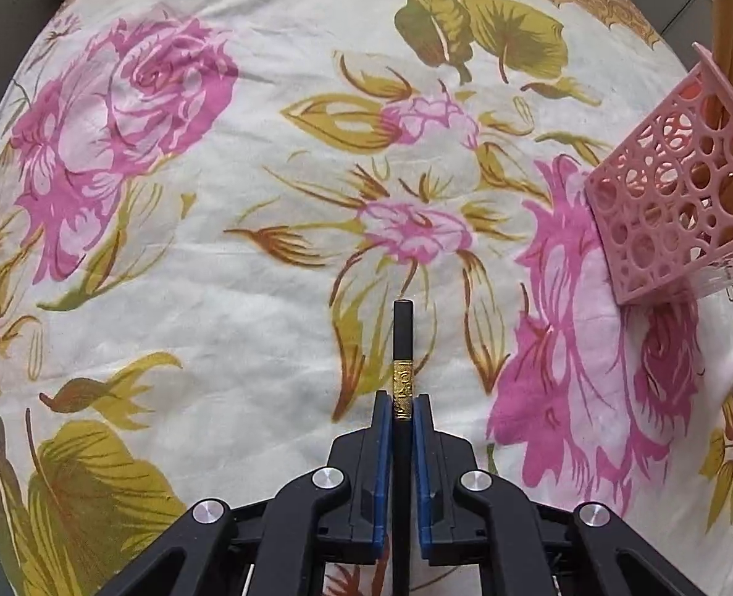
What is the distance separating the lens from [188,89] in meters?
0.152

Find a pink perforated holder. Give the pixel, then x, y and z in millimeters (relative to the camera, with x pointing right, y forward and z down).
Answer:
[701,207], at (118, 94, -35)

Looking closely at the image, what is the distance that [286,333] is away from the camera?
0.421ft

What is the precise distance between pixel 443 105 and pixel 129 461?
202mm

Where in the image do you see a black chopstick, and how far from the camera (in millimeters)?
[402, 337], 129 millimeters

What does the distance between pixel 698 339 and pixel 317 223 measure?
207 mm

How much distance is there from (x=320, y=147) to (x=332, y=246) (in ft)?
0.151

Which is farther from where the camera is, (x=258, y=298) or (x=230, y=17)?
(x=230, y=17)

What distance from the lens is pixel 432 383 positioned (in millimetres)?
130

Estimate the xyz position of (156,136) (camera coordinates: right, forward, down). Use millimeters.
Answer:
(-97, 144, -74)

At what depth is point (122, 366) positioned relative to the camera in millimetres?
116

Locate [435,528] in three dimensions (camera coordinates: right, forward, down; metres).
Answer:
(0.012, 0.059, 0.042)

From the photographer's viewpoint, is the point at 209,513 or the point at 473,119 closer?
the point at 209,513

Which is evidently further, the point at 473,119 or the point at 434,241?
the point at 473,119

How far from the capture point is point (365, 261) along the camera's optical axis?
140 mm

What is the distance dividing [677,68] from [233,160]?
0.423m

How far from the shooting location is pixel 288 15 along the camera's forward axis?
6.83 inches

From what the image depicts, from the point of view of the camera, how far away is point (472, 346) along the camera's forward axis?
135 mm

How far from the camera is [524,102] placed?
0.582ft

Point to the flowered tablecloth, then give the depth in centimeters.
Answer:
(219, 257), 13.3 centimeters
